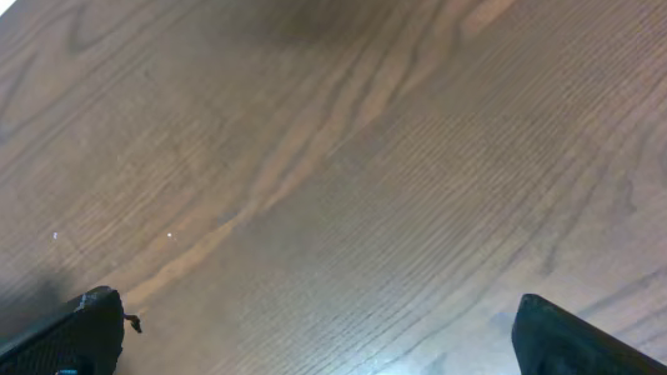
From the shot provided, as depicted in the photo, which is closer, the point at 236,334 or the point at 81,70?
the point at 236,334

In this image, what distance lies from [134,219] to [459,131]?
11.91 inches

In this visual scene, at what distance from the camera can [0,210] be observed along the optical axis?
39.9 centimetres

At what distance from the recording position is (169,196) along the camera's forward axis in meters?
0.370

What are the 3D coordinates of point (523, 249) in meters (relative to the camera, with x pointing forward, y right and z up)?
(0.320, 0.146, -0.047)

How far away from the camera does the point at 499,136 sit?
326 mm

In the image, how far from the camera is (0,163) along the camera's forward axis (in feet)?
1.319

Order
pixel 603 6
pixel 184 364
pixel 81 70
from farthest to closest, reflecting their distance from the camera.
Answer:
pixel 81 70
pixel 184 364
pixel 603 6

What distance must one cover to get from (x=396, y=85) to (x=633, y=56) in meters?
0.178

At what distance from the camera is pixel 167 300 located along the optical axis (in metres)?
0.365

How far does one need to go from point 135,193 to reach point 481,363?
0.333 meters

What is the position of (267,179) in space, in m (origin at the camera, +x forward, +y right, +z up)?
(0.356, -0.058, 0.007)

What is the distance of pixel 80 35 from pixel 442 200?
388mm

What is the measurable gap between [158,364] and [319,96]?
28.2cm

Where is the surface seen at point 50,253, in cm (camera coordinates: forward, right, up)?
(38.8, -28.1, -6.5)

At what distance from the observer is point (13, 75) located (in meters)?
0.405

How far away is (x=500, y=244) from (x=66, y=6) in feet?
1.551

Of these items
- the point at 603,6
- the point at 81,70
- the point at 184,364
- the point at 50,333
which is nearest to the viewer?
the point at 50,333

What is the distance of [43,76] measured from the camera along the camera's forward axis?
0.399m

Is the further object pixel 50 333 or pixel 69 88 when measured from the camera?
pixel 69 88

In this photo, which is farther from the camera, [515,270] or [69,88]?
[69,88]

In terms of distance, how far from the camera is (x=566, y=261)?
314 mm

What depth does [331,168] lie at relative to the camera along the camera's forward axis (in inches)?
13.66
